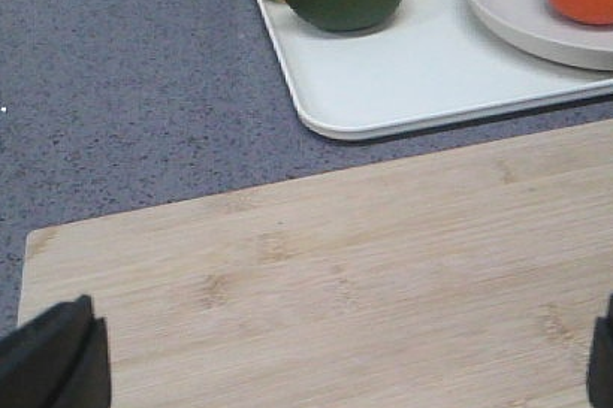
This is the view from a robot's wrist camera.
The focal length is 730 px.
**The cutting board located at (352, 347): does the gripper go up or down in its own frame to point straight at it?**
Down

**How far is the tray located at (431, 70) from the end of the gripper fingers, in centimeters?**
35.9cm

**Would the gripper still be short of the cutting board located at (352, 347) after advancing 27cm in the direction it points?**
No

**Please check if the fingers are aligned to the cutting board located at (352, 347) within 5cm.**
No

